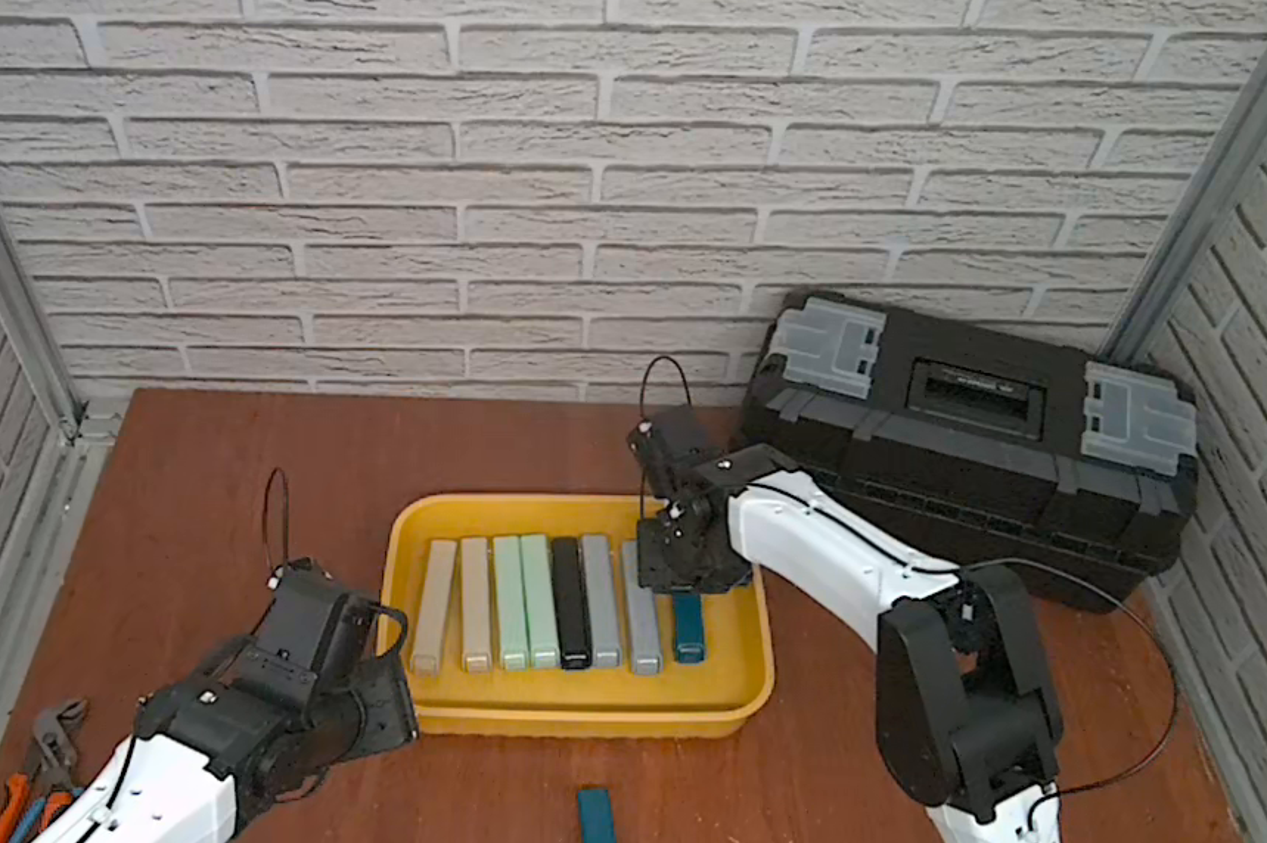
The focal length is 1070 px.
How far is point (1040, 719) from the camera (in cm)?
63.5
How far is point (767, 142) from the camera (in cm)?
101.5
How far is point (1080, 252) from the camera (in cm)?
110.6
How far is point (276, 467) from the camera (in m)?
1.185
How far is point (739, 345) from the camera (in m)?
1.198
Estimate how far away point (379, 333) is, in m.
1.191
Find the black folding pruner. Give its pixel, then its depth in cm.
(565, 560), 106.2 cm
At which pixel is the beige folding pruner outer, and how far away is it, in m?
(438, 566), 1.057 m
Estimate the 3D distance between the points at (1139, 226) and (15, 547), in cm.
122.4
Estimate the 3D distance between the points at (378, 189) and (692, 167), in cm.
30.9
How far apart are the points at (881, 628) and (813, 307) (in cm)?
54.9
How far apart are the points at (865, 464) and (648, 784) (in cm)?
35.9
